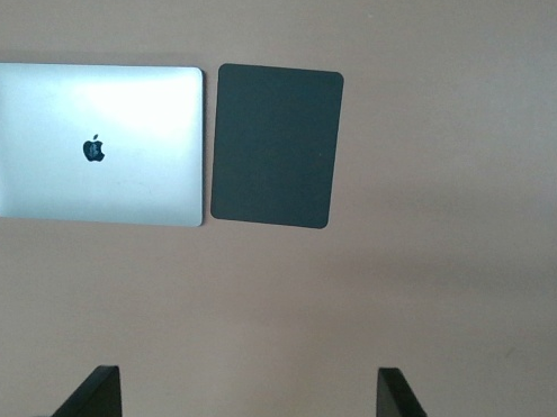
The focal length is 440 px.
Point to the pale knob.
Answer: Pale knob not found.
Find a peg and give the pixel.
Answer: Not in view.
